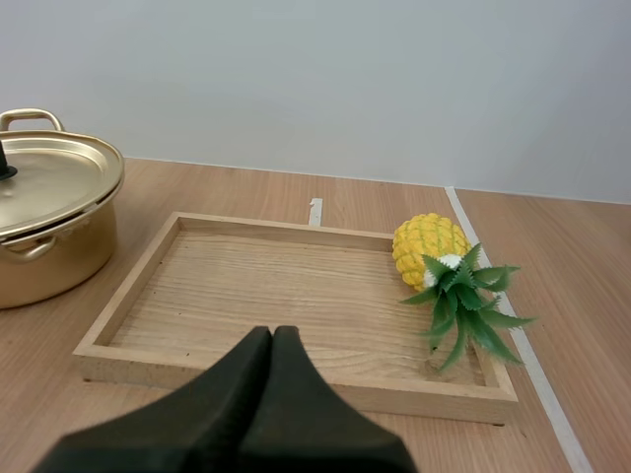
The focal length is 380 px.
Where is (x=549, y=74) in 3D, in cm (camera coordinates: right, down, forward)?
(24.5, -17.6, 40.0)

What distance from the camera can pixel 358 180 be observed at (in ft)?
1.571

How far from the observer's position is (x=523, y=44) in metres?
0.385

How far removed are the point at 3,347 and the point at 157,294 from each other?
98 millimetres

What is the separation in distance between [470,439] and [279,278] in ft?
0.566

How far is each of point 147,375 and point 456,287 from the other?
0.199 metres

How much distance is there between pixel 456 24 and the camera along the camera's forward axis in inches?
14.83

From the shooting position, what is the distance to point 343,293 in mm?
302

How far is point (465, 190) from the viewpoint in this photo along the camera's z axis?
1.578 feet

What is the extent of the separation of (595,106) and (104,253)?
1.701ft

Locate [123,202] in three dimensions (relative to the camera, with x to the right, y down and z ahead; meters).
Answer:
(-0.204, -0.040, 0.399)

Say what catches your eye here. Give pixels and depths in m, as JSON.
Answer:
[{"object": "pineapple", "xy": [425, 246], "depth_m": 0.275}]

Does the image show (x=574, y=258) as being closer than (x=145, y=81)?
Yes

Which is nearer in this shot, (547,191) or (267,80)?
(267,80)

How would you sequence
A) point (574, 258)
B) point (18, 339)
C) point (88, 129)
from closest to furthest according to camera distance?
point (18, 339) < point (574, 258) < point (88, 129)

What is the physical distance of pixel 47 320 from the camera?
0.878 feet

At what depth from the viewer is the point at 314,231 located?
34.3cm

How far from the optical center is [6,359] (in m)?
0.241
